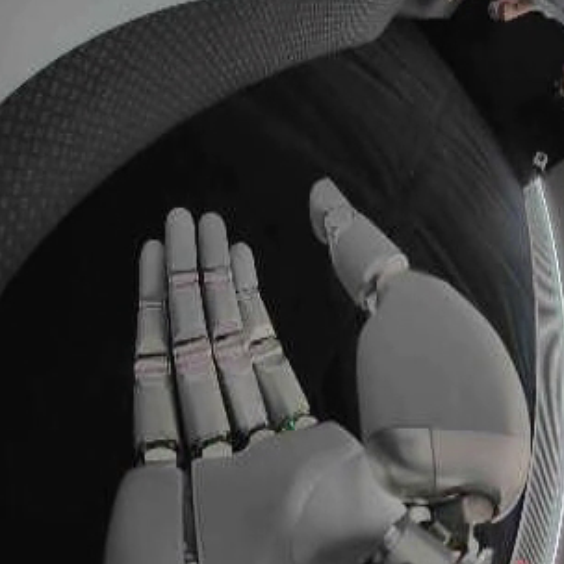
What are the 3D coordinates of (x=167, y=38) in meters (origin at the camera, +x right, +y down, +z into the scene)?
(-0.095, -0.151, 0.152)

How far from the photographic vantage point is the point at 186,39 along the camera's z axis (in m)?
0.168

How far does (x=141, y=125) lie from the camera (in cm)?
19.8

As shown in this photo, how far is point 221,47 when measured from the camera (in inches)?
8.19

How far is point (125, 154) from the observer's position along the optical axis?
204 mm

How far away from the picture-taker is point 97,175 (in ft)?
0.612

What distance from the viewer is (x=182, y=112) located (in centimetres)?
23.7

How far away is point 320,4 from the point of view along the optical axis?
0.871 ft

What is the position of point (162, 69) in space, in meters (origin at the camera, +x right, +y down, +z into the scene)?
(-0.105, -0.141, 0.172)

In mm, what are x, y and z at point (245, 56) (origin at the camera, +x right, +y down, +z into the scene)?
(-49, -212, 251)

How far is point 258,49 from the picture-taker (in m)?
0.258

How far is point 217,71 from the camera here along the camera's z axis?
0.766 ft
